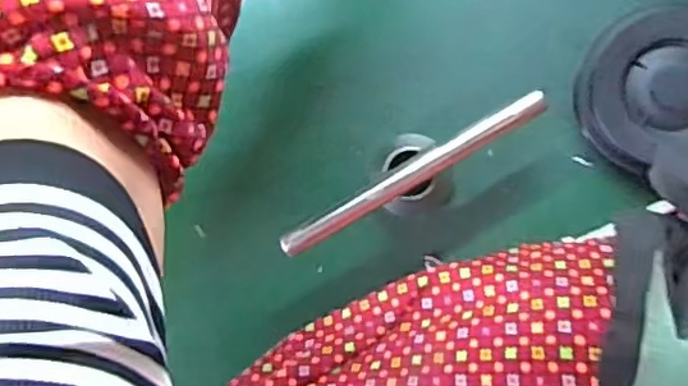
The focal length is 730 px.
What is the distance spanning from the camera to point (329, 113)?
1.887 ft

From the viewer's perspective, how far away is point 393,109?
1.874 feet

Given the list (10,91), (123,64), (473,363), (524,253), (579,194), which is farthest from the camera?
(579,194)

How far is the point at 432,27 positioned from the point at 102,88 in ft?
1.113

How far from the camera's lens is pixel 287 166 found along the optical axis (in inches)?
22.70

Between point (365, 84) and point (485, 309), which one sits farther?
point (365, 84)

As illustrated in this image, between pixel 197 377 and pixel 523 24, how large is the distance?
374 mm

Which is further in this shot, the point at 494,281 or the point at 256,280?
the point at 256,280

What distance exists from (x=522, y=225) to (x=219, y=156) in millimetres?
243

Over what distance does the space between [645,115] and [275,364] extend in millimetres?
318

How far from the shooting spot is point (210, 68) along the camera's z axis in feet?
1.145

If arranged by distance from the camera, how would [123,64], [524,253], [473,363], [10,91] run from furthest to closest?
[524,253] → [473,363] → [123,64] → [10,91]

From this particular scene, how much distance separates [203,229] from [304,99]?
132 mm

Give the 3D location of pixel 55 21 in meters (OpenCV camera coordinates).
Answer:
(-0.120, -0.071, 0.300)

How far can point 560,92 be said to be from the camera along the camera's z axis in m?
0.547

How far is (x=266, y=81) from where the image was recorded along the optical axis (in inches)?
22.94

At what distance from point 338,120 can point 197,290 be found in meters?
0.176

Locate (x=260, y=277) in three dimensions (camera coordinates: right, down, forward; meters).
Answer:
(-0.067, 0.068, 0.580)

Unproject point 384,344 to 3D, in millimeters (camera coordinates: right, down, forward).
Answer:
(28, 104, 501)

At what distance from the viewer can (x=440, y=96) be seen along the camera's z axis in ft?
1.866

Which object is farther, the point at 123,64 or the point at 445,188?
the point at 445,188

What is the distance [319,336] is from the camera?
52.7 cm

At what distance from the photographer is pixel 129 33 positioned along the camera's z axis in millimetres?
321
